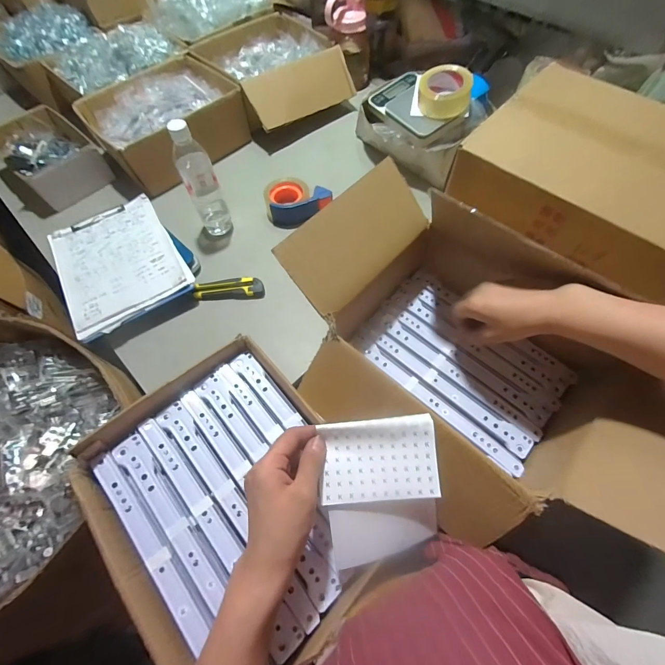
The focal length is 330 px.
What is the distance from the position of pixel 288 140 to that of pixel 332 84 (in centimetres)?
18.1

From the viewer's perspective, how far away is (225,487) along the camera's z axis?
1.300 ft

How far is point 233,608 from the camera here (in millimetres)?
274

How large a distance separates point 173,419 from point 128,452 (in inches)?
2.36

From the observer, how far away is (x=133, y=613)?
316mm

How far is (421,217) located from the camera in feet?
1.641

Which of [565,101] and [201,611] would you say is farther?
[565,101]

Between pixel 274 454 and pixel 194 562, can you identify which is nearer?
pixel 274 454

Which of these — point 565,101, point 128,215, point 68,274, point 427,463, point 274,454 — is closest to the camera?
point 274,454

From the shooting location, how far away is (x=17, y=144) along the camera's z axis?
2.607ft

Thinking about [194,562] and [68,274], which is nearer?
[194,562]

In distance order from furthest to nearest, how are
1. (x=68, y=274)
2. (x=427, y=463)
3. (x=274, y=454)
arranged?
(x=68, y=274)
(x=427, y=463)
(x=274, y=454)

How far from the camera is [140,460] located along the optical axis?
396mm

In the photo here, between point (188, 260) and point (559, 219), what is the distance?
625 mm

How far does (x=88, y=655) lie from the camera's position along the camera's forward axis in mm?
754

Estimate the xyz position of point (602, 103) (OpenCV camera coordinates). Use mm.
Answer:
(350, -297, 428)

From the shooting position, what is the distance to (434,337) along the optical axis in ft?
1.763

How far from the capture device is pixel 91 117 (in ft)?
2.621

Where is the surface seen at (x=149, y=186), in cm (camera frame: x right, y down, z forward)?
(-43.7, -34.9, 78.7)

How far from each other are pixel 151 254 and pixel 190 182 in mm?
166

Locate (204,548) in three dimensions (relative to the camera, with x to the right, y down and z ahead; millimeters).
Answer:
(-142, 240, 366)

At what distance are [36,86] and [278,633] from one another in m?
1.384

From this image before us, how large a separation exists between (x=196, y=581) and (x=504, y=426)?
1.406ft
